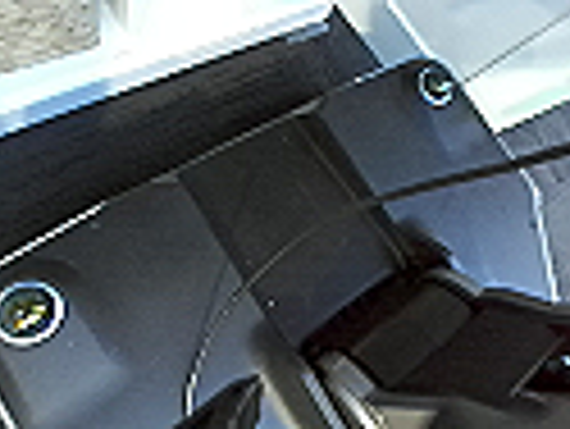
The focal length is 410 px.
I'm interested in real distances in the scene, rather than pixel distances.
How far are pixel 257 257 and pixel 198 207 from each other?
91mm

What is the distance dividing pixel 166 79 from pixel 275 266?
0.45 metres

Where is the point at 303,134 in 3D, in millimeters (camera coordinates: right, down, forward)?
(25, -107, 553)

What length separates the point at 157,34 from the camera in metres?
0.69

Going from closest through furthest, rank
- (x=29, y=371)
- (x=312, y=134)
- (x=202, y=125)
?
(x=29, y=371) < (x=312, y=134) < (x=202, y=125)

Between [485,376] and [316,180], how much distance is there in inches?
12.47

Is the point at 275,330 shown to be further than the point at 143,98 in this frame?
No

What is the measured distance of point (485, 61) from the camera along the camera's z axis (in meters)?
0.65

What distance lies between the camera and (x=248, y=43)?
0.81m

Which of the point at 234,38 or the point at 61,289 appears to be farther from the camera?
the point at 234,38

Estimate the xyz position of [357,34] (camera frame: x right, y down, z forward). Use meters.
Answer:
(0.159, -0.390, 0.886)

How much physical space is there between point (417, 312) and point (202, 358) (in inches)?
8.38

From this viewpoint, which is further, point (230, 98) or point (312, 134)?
point (230, 98)

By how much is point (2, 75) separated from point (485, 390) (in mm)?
688

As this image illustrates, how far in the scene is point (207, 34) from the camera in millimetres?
724

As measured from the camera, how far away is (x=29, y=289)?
0.37 metres

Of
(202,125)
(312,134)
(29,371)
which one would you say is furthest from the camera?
(202,125)

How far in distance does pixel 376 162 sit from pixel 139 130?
418mm

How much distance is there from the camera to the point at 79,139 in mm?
678

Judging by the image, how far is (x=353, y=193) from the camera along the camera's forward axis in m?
0.53

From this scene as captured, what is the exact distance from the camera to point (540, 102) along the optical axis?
60.9 centimetres

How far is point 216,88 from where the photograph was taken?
77.2 cm

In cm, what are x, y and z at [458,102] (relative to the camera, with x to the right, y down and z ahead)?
(25.2, -16.2, 58.3)
